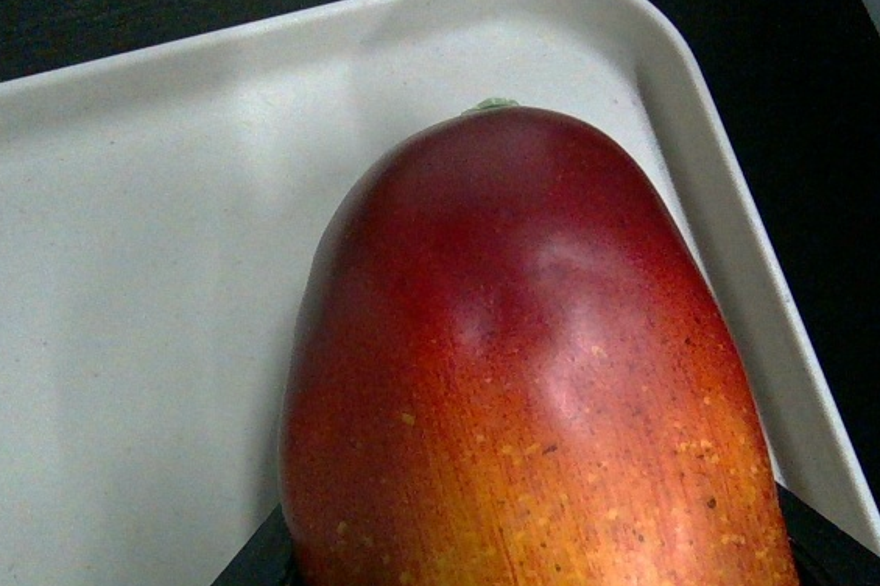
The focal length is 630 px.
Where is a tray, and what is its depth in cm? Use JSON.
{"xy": [114, 247], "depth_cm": 12.1}
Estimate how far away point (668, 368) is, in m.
0.07
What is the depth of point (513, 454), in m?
0.06
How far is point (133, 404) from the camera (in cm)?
11.4
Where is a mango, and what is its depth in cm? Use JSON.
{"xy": [533, 401], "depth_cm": 6.2}
